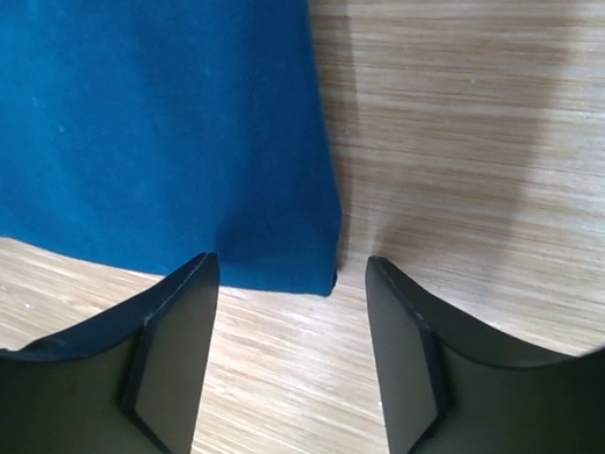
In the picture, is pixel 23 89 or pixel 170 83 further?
pixel 23 89

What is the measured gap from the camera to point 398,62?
0.117 metres

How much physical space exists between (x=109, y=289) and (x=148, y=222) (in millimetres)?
86

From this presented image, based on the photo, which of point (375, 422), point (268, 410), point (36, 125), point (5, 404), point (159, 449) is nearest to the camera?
point (5, 404)

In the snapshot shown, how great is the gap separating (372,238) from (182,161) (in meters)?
0.067

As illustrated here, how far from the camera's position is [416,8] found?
10.9 cm

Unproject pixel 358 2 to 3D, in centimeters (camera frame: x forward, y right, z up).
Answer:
(11.4, 1.4, 5.7)

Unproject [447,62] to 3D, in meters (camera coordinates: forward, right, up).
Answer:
(0.112, 0.036, 0.041)

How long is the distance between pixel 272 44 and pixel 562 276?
0.337 ft

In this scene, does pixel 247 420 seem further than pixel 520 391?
Yes

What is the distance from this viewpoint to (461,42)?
0.109 m

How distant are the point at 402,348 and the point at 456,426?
3.2 cm

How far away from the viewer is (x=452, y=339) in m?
0.078

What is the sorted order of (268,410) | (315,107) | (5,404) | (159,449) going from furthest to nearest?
(268,410) → (315,107) → (159,449) → (5,404)

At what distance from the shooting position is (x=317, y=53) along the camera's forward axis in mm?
125

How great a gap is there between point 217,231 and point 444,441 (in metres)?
0.107

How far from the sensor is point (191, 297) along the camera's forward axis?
110 millimetres

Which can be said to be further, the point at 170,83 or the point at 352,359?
the point at 352,359

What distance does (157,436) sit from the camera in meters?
0.086

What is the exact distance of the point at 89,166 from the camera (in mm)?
168

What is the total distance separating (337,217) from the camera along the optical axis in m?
0.146

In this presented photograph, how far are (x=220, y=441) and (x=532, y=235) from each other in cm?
21.8

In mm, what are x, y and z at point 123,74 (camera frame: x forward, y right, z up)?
(140, -56, 48)
